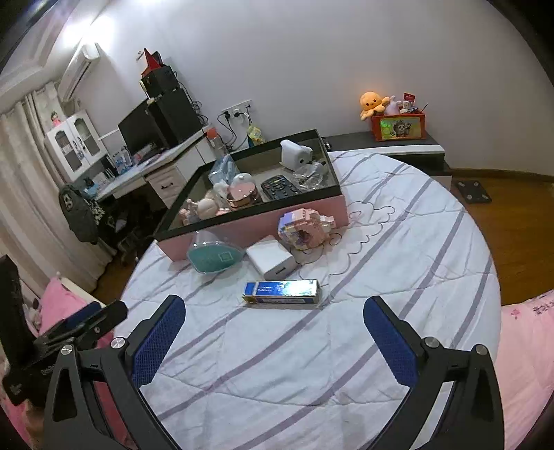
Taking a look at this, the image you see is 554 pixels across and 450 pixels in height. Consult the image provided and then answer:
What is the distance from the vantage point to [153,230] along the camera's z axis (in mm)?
1916

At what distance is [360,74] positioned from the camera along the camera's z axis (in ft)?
3.02

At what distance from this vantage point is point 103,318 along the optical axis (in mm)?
118

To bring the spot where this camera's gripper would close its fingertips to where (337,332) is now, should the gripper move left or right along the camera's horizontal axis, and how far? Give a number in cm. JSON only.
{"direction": "right", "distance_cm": 5.5}

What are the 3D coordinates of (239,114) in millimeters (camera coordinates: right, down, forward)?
(-228, -851, 1289)

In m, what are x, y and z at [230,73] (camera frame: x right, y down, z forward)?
(-0.277, -1.081, 1.085)

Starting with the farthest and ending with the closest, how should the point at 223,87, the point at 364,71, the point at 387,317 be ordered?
the point at 223,87, the point at 364,71, the point at 387,317

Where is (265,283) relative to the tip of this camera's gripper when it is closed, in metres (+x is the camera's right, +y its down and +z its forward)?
(-0.009, 0.012, 0.090)

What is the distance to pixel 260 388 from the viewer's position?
15.0 centimetres

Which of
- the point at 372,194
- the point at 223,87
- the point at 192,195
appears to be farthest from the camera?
the point at 223,87

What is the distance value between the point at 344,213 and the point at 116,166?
2555 mm

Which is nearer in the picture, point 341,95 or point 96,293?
point 341,95

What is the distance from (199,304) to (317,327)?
5.72 inches

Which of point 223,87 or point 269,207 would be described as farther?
point 223,87

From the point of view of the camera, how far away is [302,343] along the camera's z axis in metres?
0.17

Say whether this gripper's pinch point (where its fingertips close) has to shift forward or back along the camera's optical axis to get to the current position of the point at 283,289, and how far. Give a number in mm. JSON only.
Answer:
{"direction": "forward", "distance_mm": 77}

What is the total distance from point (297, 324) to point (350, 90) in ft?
4.46

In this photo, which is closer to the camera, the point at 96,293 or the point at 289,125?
the point at 289,125

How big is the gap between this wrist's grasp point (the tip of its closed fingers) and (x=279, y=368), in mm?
82

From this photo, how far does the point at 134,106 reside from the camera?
1333 mm

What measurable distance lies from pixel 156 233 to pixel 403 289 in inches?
12.97

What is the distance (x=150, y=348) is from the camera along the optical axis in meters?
0.07

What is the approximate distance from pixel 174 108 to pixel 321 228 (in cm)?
139.3

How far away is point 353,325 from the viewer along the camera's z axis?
0.17 meters

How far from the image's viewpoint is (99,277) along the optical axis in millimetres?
1904

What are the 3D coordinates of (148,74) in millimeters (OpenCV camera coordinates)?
(-796, -1042, 887)

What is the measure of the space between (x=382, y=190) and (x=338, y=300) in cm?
17.6
